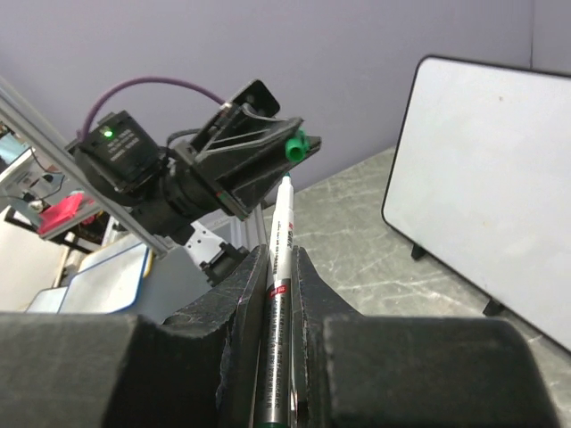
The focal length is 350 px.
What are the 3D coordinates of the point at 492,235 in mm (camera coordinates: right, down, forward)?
(279, 33, 484)

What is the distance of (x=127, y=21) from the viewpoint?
63.1 cm

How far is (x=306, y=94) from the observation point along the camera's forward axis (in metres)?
0.770

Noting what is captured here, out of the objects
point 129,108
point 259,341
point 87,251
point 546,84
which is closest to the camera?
point 259,341

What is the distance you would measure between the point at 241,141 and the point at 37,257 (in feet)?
9.477

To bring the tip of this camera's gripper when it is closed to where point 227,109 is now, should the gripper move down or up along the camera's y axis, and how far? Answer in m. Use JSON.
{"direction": "up", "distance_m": 0.113}

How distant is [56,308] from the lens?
1.060 meters

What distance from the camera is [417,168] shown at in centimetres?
58.5

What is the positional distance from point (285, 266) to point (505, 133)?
434 millimetres

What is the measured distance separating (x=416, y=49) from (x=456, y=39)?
9.0cm

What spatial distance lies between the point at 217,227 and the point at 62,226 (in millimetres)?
784

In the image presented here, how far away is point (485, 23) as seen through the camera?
0.738m

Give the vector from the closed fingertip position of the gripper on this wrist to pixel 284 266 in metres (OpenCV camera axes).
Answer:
(0.002, 0.003, -0.011)

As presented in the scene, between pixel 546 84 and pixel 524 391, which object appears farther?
pixel 546 84

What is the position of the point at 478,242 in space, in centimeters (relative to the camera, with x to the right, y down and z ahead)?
(27.0, 4.4, 50.5)

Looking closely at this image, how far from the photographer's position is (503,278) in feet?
1.571

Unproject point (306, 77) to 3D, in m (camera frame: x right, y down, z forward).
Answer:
(0.030, -0.288, 0.746)

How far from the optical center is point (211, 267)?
59.4 cm

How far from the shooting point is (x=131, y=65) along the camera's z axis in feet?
2.221

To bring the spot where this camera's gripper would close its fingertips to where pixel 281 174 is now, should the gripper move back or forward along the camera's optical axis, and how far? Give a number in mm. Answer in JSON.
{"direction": "forward", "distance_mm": 98}

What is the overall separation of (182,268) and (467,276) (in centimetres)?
63.6

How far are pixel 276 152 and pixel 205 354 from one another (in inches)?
7.82

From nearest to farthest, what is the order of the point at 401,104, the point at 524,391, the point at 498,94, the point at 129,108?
the point at 524,391 → the point at 498,94 → the point at 129,108 → the point at 401,104

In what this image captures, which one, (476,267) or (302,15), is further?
(302,15)

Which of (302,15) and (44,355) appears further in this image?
(302,15)

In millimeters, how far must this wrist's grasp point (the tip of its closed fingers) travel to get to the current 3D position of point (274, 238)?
8

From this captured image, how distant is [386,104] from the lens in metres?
0.815
